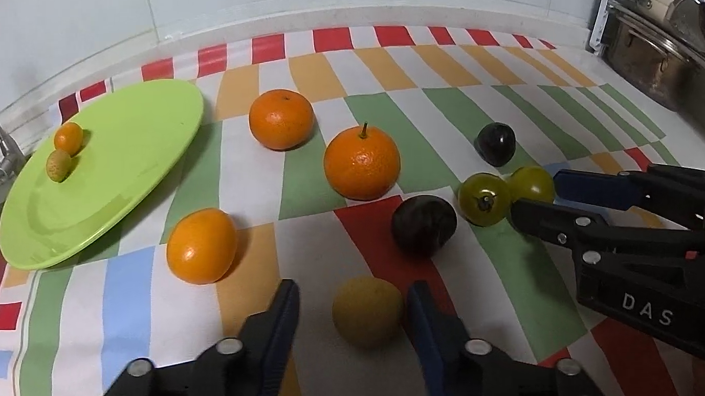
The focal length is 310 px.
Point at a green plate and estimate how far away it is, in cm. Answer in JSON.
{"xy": [139, 130], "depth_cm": 21.6}
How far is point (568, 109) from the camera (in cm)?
25.2
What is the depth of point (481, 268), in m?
0.140
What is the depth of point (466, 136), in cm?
21.0
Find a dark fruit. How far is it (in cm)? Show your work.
Location: (423, 222)
Edge pixels: (399, 247), (445, 200)
Span in the image = √((445 - 399)² + (247 - 200)²) = 66 px
Physical span ≈ 3.0 cm
Depth = focal length × physical span / span in the image = 310 × 3.0 / 66 = 14.1 cm
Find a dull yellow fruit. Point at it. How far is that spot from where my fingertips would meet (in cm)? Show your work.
Where the fingertips would meet: pixel (352, 290), depth ≈ 13.1 cm
Dull yellow fruit: pixel (366, 309), depth ≈ 10.9 cm
Ahead = object depth - fingertip depth = 10.9 - 13.1 = -2.2 cm
Right of the fingertips ≈ 0.5 cm
Down from the fingertips ≈ 0.2 cm
Straight-line distance = √(ahead² + right² + down²) = √((-2.2)² + 0.5² + 0.2²) = 2.3 cm
